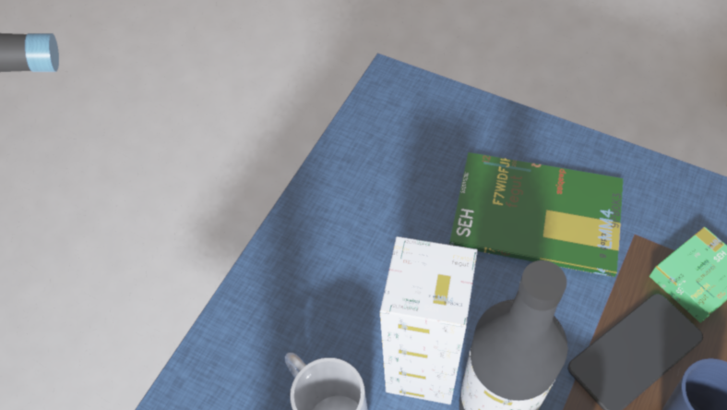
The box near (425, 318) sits 0.554 m from the camera.
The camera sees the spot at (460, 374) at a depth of 0.746 m.
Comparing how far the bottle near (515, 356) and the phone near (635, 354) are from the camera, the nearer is the bottle.
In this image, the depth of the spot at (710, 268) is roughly 0.767 m.
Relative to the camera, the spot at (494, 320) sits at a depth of 0.548 m.
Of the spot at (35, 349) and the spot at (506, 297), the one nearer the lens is the spot at (506, 297).
